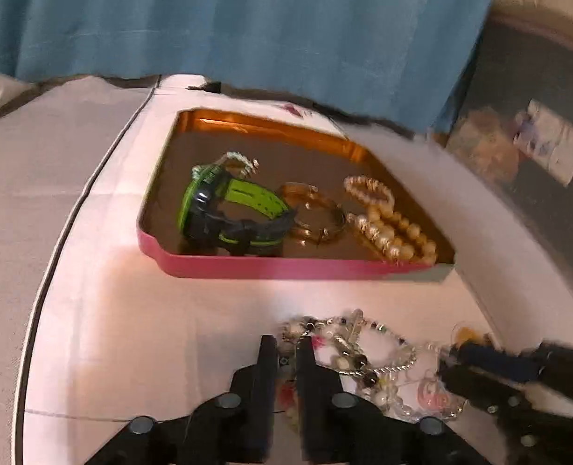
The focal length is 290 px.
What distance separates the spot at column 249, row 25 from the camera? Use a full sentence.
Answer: The camera is separated from the spot at column 249, row 25 by 38.1 centimetres.
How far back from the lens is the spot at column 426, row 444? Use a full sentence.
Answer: Measured from the camera, the spot at column 426, row 444 is 5.1 centimetres away.
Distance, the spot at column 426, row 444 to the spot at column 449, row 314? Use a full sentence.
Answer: The segment joining the spot at column 426, row 444 and the spot at column 449, row 314 has a length of 16.6 centimetres.
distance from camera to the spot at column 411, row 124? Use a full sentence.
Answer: The camera is separated from the spot at column 411, row 124 by 58.6 centimetres.
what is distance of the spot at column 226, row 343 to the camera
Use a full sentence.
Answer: The picture puts the spot at column 226, row 343 at a depth of 12.9 centimetres.
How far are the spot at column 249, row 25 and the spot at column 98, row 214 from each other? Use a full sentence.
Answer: The actual distance between the spot at column 249, row 25 and the spot at column 98, row 214 is close to 39.6 centimetres.
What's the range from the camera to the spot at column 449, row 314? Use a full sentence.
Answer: In this image, the depth of the spot at column 449, row 314 is roughly 19.0 centimetres.
